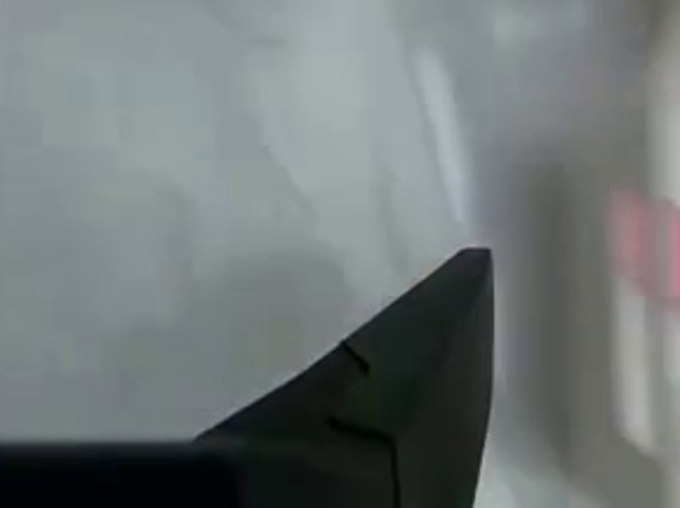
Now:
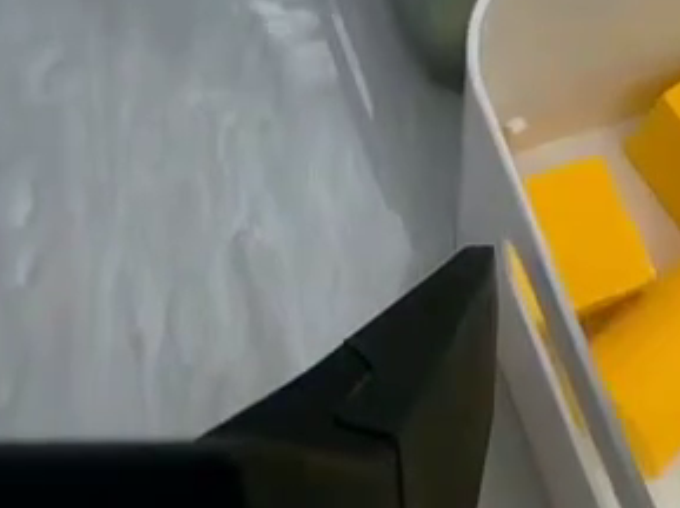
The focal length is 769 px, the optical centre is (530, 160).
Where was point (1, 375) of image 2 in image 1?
out of view
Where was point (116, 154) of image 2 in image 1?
out of view
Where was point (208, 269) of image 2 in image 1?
out of view
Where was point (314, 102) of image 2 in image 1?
out of view
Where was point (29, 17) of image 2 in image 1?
out of view
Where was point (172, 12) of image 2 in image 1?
out of view
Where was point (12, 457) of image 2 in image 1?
on the gripper
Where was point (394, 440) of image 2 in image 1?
on the gripper
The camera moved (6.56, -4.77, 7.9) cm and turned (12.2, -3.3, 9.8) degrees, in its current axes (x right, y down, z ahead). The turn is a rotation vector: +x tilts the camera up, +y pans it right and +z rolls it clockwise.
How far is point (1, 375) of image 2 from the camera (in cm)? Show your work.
Same point in image 1: out of view, so can't triangulate
Depth ≈ 16.3 cm
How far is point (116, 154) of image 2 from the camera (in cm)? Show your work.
Same point in image 1: out of view, so can't triangulate
Depth ≈ 18.7 cm
